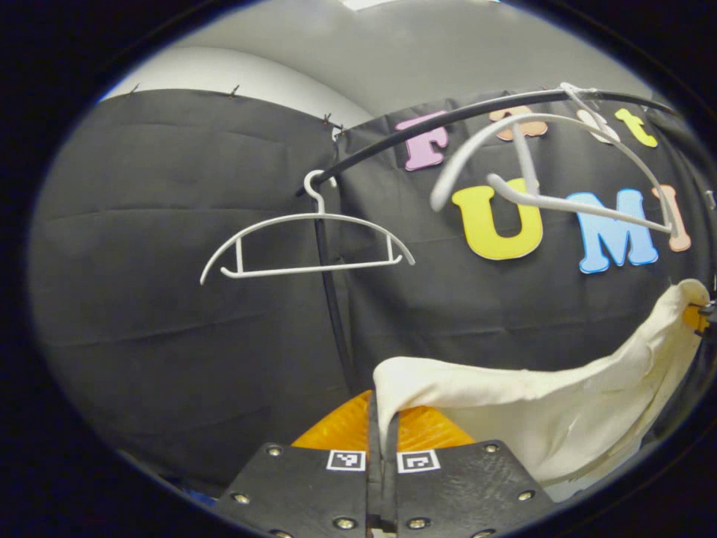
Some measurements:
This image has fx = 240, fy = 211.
Question: Which of the two, the rail seen at (426,127) or the cream shirt seen at (538,403), is further from the camera?
[a] the rail
[b] the cream shirt
Answer: [a] the rail

Question: From where this photo was taken, how far away is point (455,276)?
[a] 728 mm
[b] 509 mm
Answer: [a] 728 mm

Question: depth from camera for point (403,306)
[a] 512 mm
[b] 826 mm
Answer: [b] 826 mm

Question: Say which is nearer to the lens: point (370,362) or point (205,328).
[a] point (205,328)
[b] point (370,362)
Answer: [a] point (205,328)

Question: So is point (293,428) further from the camera than 2000 mm, would you say?
[a] Yes
[b] No
Answer: [b] No

Question: Which is more close to camera, point (276,427) or point (298,228)?
[a] point (298,228)
[b] point (276,427)
Answer: [b] point (276,427)

Question: How far from the rail seen at (426,127) is the cream shirt seen at (538,403)?
[a] 617 mm
[b] 367 mm
Answer: [b] 367 mm

